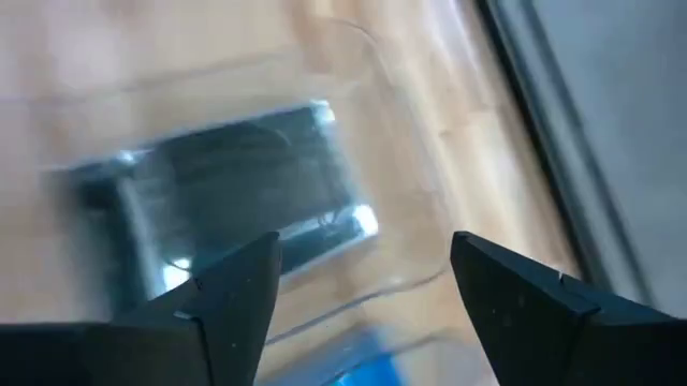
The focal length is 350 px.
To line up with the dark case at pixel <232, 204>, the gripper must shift left.
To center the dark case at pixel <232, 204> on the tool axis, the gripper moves 9.8 centimetres left and 4.9 centimetres down.
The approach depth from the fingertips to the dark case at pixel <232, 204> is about 16.0 centimetres.
